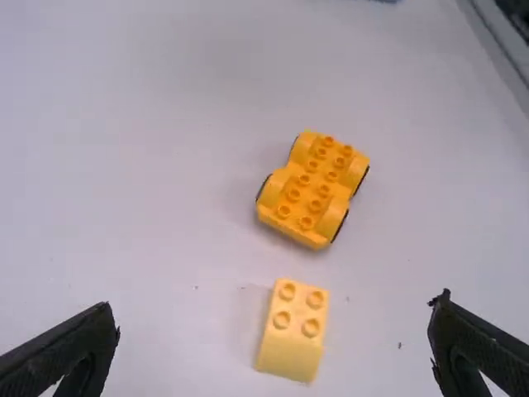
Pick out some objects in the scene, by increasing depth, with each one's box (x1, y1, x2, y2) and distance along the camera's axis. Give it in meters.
1. yellow toy brick: [255, 279, 329, 383]; 0.171 m
2. yellow toy brick: [256, 131, 369, 250]; 0.225 m

